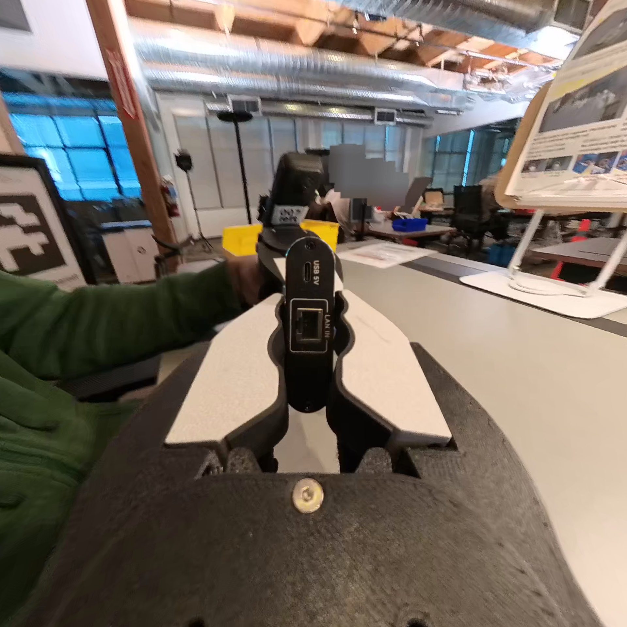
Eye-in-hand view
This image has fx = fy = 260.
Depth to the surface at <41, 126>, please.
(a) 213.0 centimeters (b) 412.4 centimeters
(b)

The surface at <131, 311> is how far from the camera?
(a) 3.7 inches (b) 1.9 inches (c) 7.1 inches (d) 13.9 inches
(d)

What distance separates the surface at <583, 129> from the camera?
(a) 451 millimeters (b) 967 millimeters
(a)

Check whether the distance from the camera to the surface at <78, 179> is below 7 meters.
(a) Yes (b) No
(a)

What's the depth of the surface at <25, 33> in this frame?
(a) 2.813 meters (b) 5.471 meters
(a)

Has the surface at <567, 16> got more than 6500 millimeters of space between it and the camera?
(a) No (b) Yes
(a)

